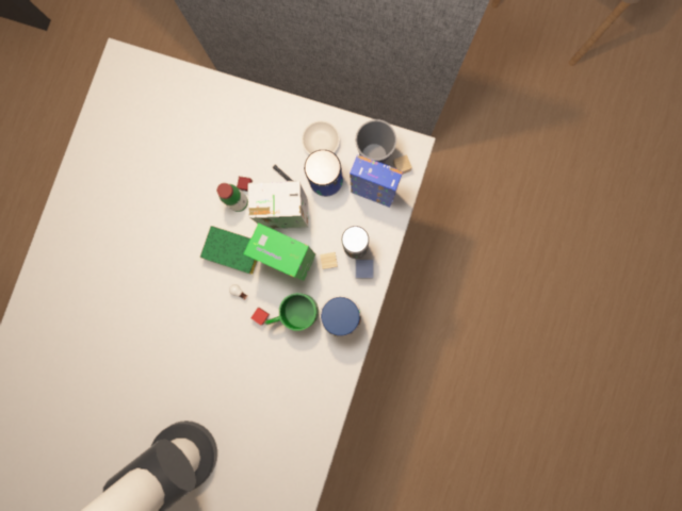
Q: Depth of the bowl seen at (x=320, y=136) from the viewer (mm)?
A: 1138
Q: Say the depth of the sponge seen at (x=228, y=249). Measure in mm.
A: 1086
Q: Looking at this photo, is the point at (x=218, y=116) farther from the camera than the box seen at (x=374, y=180)?
A: yes
Q: Check if the point at (x=420, y=128) is closer to camera than the cube seen at (x=363, y=268).
A: no
Q: Tell me the distance between the camera and the point at (x=218, y=424). Measure in mm.
A: 1094
Q: The point at (x=256, y=230) vs the point at (x=309, y=302), which is nearer the lens?
A: point at (x=256, y=230)
Q: How far is the point at (x=276, y=217) from me, looking through this camera (mm)?
A: 987
